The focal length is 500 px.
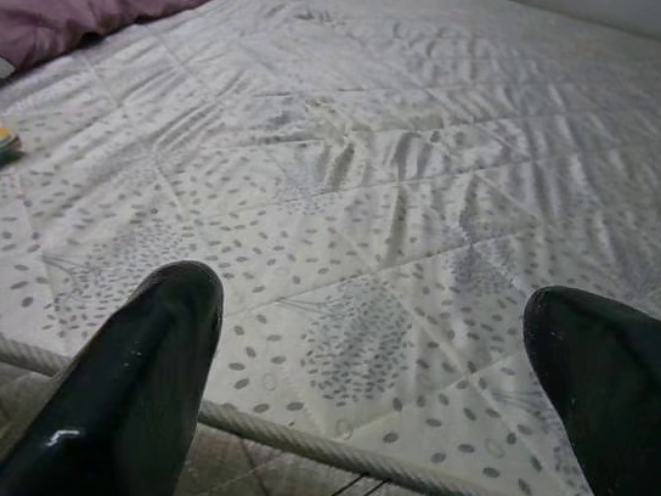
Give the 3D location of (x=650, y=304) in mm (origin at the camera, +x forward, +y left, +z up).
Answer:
(381, -255, -45)

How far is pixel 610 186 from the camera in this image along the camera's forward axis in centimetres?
53.2

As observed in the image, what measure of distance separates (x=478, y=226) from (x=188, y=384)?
0.37 m

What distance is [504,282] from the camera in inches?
14.55

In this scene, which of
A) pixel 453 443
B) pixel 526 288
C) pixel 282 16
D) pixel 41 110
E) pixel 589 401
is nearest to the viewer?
pixel 589 401

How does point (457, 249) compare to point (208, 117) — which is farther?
point (208, 117)

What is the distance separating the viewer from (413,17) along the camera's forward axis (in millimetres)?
922

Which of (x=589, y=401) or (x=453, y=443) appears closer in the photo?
(x=589, y=401)

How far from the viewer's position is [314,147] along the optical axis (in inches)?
18.85

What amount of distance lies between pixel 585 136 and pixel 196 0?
59.5 centimetres

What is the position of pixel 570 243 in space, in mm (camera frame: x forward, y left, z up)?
(429, -212, 4)

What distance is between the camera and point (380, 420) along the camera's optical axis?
0.26 meters

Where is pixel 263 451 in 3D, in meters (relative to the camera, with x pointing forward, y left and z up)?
(0.245, 0.034, -0.102)

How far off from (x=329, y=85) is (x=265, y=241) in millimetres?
315

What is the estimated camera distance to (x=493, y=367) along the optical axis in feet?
0.99

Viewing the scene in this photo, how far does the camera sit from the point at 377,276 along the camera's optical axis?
0.35 meters

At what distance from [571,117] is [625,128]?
83mm

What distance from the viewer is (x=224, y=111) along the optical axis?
0.51 meters

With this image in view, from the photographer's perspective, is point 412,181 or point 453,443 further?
point 412,181

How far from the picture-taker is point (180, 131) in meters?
0.46

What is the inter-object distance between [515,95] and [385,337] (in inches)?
20.89

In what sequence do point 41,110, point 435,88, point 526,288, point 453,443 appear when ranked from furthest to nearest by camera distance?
point 435,88
point 41,110
point 526,288
point 453,443

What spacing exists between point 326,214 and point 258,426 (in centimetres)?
19.3
